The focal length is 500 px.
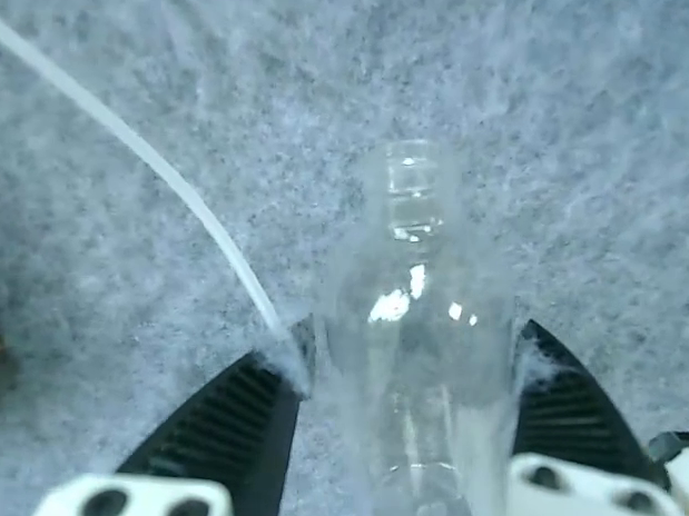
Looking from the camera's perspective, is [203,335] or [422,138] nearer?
[422,138]

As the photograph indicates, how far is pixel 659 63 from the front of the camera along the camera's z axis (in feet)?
0.36

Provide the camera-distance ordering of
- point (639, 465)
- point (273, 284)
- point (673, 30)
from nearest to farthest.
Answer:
point (639, 465)
point (673, 30)
point (273, 284)

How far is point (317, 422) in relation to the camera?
16.1 cm

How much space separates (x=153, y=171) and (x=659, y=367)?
0.15 meters

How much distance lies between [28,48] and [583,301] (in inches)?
5.90

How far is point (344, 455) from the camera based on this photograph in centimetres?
16.8

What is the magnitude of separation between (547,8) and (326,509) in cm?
16.8

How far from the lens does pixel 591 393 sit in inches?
3.64

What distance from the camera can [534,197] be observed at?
0.12m

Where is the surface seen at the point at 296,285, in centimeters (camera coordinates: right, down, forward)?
(-1.3, 0.7, 13.7)

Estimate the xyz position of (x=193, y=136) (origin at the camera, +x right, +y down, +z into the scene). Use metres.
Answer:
(-0.036, -0.029, 0.118)

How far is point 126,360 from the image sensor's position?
149 mm

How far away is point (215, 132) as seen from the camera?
11.8cm

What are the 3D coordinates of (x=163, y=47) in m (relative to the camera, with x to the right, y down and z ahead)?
(-0.039, -0.046, 0.109)

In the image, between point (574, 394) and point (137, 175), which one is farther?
point (137, 175)

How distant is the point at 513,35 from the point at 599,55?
20 millimetres

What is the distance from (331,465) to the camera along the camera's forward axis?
17.0 centimetres

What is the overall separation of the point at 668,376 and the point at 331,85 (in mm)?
131

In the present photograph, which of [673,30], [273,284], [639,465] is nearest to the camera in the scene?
[639,465]

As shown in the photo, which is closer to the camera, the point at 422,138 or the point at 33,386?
the point at 422,138

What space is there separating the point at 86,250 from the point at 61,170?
22mm

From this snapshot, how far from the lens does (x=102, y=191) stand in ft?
0.41
